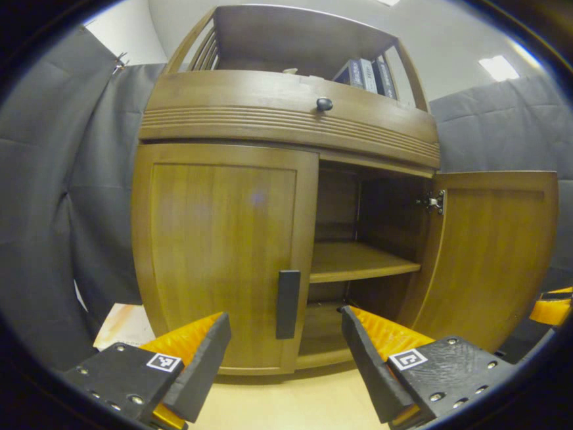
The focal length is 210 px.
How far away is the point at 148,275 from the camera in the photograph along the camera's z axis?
0.281 m

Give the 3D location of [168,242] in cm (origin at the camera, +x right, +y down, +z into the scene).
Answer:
(-18.2, 4.8, 28.6)

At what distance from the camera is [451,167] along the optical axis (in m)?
0.861

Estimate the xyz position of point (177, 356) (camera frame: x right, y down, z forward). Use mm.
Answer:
(-57, 86, 76)

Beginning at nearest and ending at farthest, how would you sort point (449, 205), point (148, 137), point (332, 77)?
1. point (148, 137)
2. point (449, 205)
3. point (332, 77)

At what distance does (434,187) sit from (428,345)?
414mm

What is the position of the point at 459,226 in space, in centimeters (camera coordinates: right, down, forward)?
(33.2, 2.5, 30.1)

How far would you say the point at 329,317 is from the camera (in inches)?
25.10

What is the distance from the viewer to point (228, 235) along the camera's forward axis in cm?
30.6

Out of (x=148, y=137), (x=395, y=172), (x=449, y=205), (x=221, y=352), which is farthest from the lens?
(x=395, y=172)

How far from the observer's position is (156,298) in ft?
0.941

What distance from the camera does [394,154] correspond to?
13.46 inches

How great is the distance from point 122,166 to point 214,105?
0.683 meters

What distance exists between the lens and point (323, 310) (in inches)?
27.31

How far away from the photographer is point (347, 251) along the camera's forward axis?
53.8cm

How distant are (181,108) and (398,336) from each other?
0.404 m

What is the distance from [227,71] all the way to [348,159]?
11.18 inches

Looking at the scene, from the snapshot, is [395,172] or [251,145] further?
[395,172]

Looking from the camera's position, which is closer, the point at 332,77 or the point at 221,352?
the point at 221,352

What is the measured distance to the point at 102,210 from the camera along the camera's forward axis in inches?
24.04

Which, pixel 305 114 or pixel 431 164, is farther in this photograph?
pixel 431 164

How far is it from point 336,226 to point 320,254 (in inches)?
9.87

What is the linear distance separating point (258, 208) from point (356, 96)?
30.2 cm
